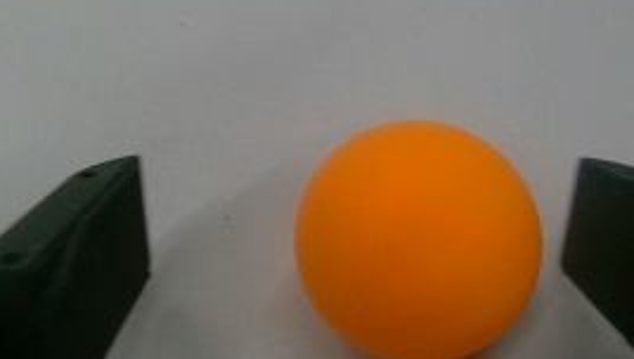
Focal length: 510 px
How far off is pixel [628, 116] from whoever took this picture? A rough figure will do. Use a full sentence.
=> Measured from the camera, pixel [628, 116] is 13 centimetres away.
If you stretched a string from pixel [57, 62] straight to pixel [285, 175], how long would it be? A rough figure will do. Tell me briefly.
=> Straight-line distance, pixel [57, 62] to pixel [285, 175]: 7 centimetres.
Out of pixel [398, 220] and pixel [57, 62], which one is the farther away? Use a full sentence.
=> When pixel [398, 220] and pixel [57, 62] are compared by camera distance, the farther is pixel [57, 62].
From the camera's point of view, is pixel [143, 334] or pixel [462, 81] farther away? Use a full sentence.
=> Of pixel [462, 81] and pixel [143, 334], the camera is farther from pixel [462, 81].
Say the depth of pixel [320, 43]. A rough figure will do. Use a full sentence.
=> Along the camera's viewing axis, pixel [320, 43] is 14 centimetres out.
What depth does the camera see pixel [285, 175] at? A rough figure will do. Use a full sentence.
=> The distance between the lens and pixel [285, 175] is 12 centimetres.
